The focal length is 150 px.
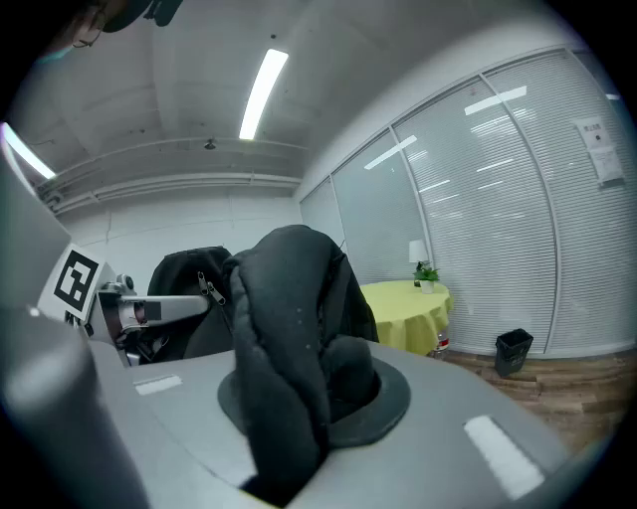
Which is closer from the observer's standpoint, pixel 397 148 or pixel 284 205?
pixel 397 148

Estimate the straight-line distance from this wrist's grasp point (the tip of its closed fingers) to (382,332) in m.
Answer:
0.768

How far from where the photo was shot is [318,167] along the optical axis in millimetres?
2404

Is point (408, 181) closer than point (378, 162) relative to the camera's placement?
Yes

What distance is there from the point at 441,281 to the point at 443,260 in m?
0.203

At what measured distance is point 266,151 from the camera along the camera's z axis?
246.4cm

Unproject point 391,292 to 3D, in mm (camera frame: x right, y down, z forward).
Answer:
(611, 306, 1171)

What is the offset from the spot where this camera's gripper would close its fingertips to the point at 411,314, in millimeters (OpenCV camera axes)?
(497, 256, 586)

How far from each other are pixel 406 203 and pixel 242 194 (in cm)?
293.4

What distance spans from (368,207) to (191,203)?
10.248 feet

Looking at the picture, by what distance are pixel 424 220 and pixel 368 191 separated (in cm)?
77.1

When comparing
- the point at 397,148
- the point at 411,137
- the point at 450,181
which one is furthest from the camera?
the point at 397,148

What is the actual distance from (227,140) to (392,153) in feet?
8.658

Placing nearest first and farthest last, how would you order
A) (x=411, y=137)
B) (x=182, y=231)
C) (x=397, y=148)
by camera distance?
1. (x=411, y=137)
2. (x=397, y=148)
3. (x=182, y=231)

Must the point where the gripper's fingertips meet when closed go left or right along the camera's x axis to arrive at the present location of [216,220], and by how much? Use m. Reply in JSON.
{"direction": "left", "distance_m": 1.930}

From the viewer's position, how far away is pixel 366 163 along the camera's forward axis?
166.7 cm

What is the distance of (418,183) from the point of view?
1.224 metres

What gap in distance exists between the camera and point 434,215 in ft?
3.818

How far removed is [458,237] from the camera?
39.94 inches

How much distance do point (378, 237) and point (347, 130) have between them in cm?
158.8

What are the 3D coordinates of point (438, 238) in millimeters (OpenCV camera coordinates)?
(1102, -169, 1168)

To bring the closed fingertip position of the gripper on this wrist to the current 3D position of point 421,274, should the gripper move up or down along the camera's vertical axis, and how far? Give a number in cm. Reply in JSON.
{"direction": "down", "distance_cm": 7.6}

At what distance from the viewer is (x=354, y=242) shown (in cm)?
204.0

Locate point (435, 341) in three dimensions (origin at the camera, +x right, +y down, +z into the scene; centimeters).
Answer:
(63.2, 46.2, 62.9)

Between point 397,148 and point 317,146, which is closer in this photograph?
point 397,148

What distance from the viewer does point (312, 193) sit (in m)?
2.718

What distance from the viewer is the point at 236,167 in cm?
249.7
